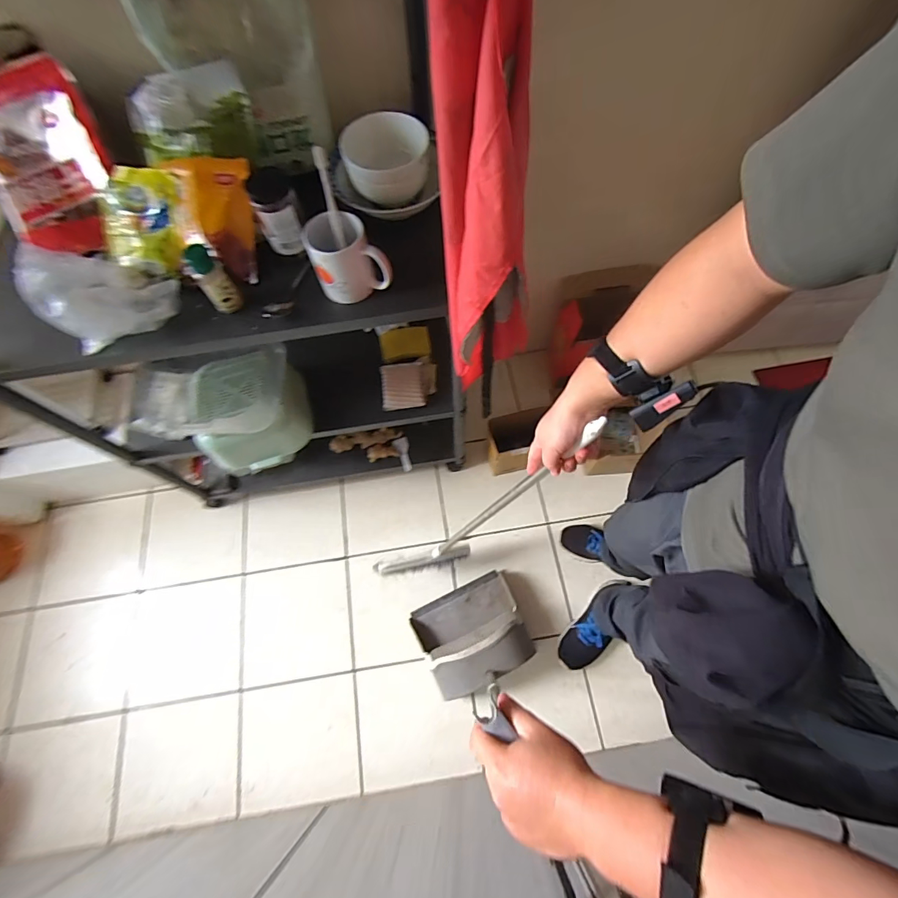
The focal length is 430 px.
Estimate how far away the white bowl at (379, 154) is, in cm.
70.2
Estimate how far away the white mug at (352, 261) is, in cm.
64.2
